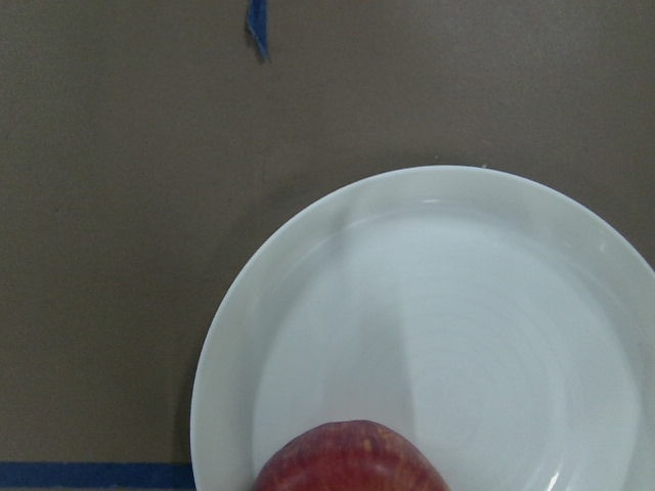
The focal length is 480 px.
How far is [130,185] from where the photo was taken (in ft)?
0.637

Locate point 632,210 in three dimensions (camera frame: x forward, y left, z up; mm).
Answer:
(198, -127, 16)

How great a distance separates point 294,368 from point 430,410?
0.055m

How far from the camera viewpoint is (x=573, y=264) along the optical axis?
7.31 inches

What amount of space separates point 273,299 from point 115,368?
6.9 cm

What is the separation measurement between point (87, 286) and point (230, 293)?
0.062 meters

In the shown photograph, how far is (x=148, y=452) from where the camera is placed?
18.3 centimetres

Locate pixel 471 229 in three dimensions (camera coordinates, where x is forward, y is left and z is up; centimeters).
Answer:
(18.8, -5.7, 0.7)

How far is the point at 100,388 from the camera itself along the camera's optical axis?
18.5 cm

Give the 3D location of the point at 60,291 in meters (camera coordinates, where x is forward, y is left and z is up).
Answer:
(0.189, 0.106, -0.017)

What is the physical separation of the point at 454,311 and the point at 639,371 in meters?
0.074

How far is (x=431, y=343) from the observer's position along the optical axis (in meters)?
0.186

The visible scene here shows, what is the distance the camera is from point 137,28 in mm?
201

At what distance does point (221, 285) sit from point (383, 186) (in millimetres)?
75

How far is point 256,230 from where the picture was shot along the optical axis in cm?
19.4

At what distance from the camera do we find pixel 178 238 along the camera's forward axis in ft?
0.631

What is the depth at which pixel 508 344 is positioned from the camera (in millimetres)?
187

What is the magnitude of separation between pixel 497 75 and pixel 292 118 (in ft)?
0.293
